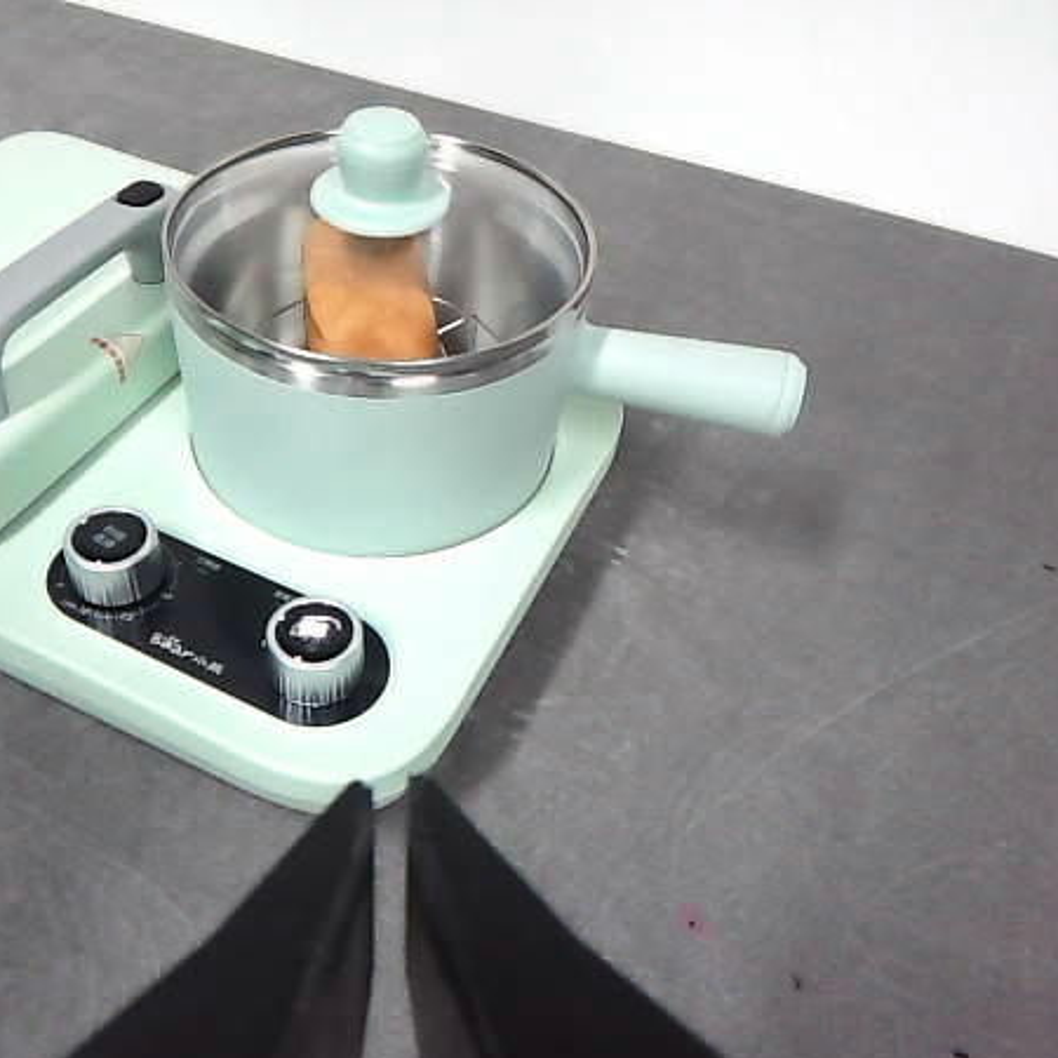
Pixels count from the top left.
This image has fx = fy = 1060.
Operator: If a grasp were aimed at the exact centre of this view, on which side of the potato would the gripper close, left or right?
Robot: right
Operator: In a per-half count of items, which half's total, right or left, does the potato add to?
Robot: left
